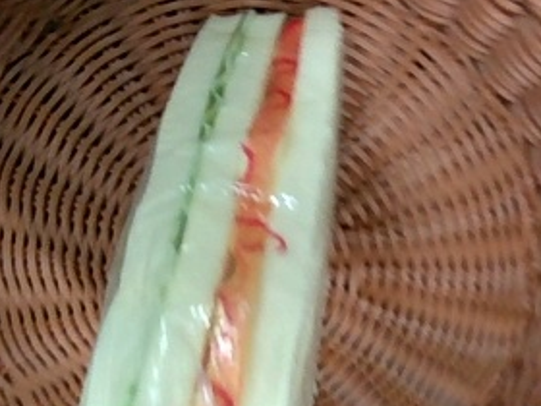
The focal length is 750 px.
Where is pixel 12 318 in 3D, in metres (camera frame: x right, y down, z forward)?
(-0.091, 0.040, 0.297)

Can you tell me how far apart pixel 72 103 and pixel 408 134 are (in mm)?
122

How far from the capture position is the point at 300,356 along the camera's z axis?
0.23 m

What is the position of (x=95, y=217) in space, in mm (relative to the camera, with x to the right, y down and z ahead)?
(-62, 4, 293)

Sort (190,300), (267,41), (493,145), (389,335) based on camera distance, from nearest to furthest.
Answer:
(190,300), (267,41), (493,145), (389,335)

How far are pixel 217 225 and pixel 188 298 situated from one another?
0.02 metres

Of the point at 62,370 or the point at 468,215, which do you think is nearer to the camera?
the point at 468,215

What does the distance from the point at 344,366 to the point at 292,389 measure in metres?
0.08

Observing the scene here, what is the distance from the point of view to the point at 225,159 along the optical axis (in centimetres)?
22.9

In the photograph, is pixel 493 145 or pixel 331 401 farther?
pixel 331 401

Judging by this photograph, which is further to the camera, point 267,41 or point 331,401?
point 331,401

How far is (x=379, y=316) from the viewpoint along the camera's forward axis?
29.1 cm

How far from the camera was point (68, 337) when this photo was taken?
29.8 cm

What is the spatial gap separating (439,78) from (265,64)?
67 millimetres

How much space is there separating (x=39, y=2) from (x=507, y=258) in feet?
0.62

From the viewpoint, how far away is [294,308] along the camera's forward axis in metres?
0.22

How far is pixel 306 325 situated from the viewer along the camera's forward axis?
0.23 metres

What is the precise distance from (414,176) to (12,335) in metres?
0.16

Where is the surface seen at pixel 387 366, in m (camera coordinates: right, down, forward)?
(0.046, 0.063, 0.294)

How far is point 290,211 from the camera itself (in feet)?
0.74

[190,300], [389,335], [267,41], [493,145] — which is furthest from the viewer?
[389,335]

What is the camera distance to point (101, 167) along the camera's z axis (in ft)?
0.95

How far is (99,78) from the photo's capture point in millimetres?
282
